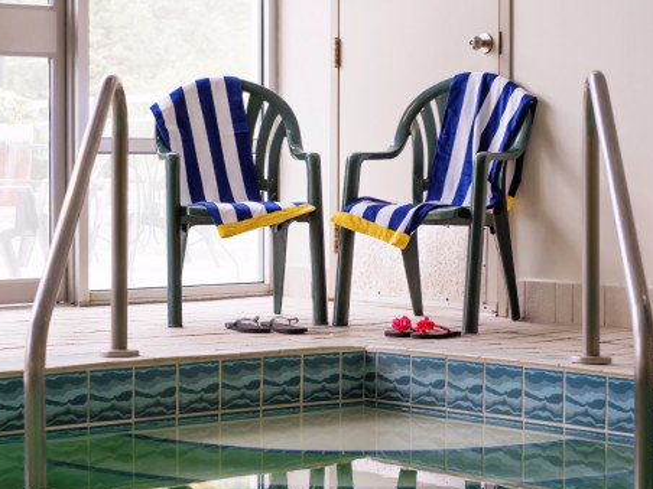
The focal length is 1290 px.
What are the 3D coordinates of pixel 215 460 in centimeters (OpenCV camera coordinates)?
(-28, 54, 321)

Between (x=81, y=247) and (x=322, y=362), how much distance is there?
198 cm

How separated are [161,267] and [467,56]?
1763 millimetres

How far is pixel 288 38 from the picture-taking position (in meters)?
6.30

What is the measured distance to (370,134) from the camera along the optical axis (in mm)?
5712

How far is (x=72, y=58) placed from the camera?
5.61 meters

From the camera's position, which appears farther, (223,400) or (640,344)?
(223,400)

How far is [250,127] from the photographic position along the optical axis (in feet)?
17.2

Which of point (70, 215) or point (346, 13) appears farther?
point (346, 13)

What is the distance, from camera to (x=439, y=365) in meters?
3.92

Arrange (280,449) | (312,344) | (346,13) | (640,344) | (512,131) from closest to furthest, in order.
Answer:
(640,344), (280,449), (312,344), (512,131), (346,13)

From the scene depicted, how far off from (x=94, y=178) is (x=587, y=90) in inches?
119

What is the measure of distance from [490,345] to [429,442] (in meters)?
0.71

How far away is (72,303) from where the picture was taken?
18.7 ft

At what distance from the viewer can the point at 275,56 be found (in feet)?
20.9

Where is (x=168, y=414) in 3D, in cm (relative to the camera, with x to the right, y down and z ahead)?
(-46, 49, 370)

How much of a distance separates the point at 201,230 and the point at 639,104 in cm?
228

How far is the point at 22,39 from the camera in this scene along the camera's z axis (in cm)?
548

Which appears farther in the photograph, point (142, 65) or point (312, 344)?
point (142, 65)

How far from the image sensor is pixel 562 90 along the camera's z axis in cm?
496

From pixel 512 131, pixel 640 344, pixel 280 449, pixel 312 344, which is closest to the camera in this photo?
pixel 640 344

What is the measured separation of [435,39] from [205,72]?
127cm

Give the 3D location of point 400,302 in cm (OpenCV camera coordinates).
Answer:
(32, 25, 569)
